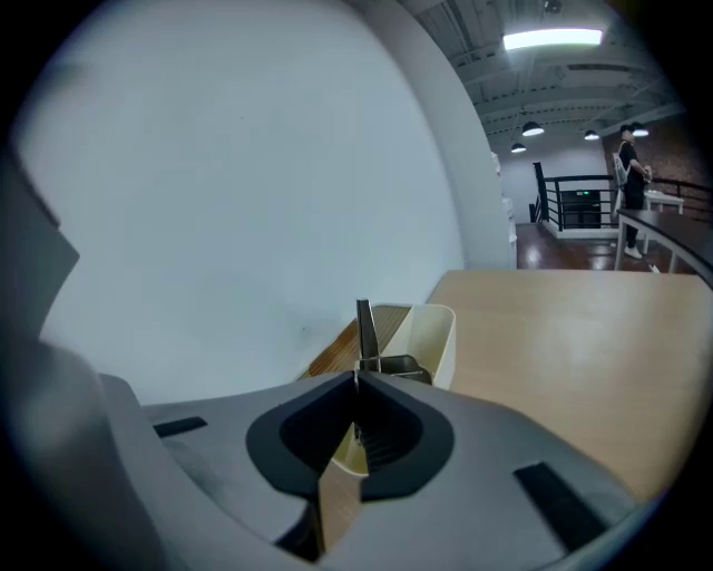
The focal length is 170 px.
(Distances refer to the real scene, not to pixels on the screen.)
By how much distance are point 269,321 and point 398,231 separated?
306 mm

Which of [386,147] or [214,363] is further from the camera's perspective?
[386,147]

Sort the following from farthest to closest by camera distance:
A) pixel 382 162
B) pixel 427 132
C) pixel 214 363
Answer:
pixel 427 132, pixel 382 162, pixel 214 363

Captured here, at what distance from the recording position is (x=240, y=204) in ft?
0.493

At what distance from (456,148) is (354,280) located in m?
0.855

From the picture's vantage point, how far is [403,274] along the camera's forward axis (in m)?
0.372

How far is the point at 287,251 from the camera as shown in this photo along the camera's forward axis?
193 millimetres

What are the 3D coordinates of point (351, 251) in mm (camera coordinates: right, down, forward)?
(-8, -50, 263)

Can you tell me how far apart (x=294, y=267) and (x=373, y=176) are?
24.2 centimetres

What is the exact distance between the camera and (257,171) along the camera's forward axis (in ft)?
0.521

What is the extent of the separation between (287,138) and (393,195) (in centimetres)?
24.4

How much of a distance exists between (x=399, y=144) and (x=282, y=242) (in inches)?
16.98

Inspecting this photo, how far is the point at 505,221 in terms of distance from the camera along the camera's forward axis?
2.078 ft

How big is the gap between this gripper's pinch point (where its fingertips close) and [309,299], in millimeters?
124

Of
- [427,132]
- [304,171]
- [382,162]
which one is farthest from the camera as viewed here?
[427,132]

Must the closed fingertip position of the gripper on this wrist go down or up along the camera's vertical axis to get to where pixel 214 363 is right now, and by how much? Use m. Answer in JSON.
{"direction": "down", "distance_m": 0.029}

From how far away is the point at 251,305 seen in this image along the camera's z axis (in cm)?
16.4

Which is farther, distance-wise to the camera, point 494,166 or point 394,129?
point 494,166

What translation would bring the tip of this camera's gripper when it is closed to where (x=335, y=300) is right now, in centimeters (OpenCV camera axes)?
(-2.3, -2.8, 13.6)

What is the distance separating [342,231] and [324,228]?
1.27 inches

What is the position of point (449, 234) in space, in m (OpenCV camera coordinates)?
(0.378, -0.197, 0.620)

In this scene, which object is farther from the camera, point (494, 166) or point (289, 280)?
point (494, 166)

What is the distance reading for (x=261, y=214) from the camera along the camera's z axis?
167 mm

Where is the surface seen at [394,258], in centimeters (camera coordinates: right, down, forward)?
(8.1, -5.3, 34.7)

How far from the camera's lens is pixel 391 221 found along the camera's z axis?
0.339 m

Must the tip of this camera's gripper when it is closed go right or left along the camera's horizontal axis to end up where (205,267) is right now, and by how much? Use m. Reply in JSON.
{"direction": "left", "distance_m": 0.140}

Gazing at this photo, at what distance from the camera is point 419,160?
1.483ft
